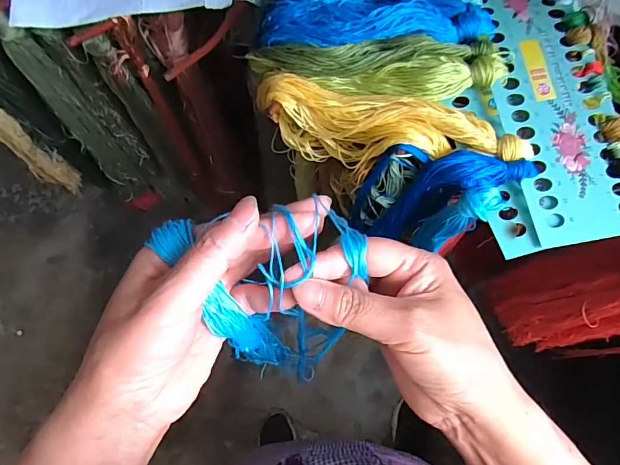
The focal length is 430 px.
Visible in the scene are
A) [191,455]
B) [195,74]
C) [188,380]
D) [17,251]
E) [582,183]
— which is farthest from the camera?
[17,251]

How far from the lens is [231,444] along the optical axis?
116.1 centimetres

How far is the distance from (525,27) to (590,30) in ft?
0.145

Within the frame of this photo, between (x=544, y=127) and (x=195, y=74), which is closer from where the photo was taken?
(x=544, y=127)

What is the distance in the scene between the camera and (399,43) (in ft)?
1.042

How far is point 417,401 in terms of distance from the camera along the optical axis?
0.801ft

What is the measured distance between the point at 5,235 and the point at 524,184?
5.064ft

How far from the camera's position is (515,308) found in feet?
2.123

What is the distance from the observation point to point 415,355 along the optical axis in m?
0.218

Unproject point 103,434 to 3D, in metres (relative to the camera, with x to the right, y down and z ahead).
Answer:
(-0.101, 0.099, 0.212)

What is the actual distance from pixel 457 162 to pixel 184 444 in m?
1.187

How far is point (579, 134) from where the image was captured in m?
0.294

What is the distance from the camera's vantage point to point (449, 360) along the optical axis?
8.45 inches

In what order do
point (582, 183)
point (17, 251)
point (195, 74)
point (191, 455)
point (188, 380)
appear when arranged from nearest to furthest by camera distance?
point (188, 380)
point (582, 183)
point (195, 74)
point (191, 455)
point (17, 251)

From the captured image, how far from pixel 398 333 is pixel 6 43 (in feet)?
1.953

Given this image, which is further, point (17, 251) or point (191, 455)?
point (17, 251)

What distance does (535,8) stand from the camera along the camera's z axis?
32.0 centimetres

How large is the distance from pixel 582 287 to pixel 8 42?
2.487ft

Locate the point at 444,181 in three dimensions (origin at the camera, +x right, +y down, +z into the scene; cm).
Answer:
(9.6, -3.6, 30.1)

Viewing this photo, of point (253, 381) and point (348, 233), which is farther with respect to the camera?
point (253, 381)

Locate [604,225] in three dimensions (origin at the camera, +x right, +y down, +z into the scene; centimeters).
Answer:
(19.5, -0.5, 27.8)

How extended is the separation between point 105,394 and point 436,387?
0.535ft

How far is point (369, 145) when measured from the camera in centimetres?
33.2
